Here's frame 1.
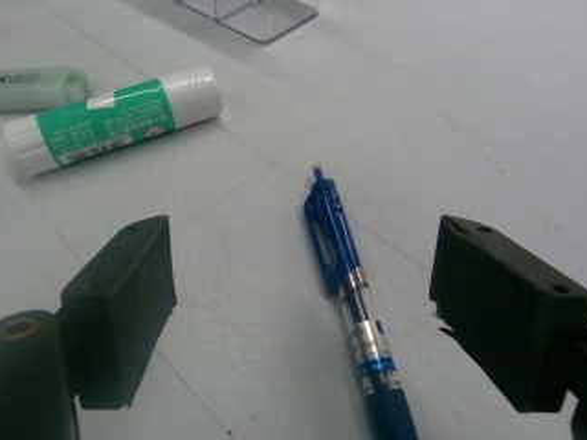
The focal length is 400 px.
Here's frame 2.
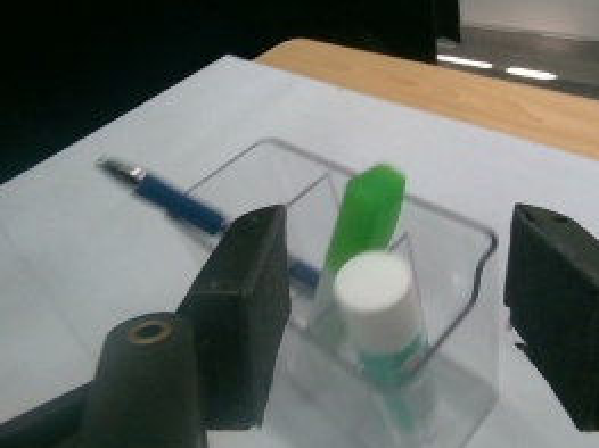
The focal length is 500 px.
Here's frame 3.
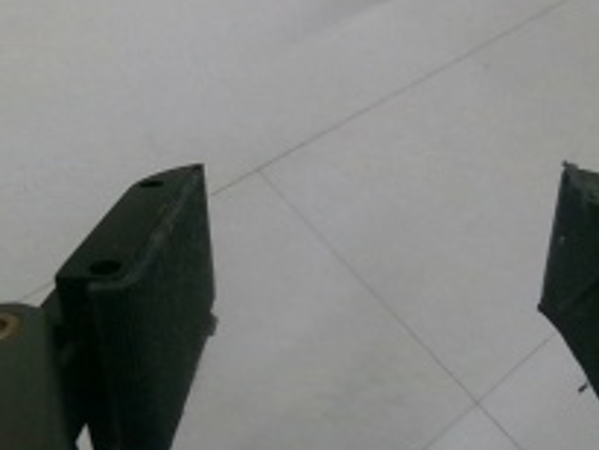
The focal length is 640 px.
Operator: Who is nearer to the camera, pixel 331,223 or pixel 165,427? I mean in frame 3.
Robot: Pixel 165,427
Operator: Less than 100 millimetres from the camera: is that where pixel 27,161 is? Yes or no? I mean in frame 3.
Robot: No
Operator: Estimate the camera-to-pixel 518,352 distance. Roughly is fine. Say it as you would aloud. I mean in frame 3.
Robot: One hundred sixty-two millimetres
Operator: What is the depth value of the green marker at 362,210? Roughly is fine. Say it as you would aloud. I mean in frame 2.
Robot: One hundred sixty-nine millimetres
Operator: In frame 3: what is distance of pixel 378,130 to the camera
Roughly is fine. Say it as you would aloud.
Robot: Two hundred six millimetres
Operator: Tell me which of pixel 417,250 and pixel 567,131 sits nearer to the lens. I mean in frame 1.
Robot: Pixel 417,250
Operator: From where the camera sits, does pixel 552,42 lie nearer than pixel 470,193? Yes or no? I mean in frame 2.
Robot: No
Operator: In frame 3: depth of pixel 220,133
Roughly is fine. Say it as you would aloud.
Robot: Two hundred two millimetres
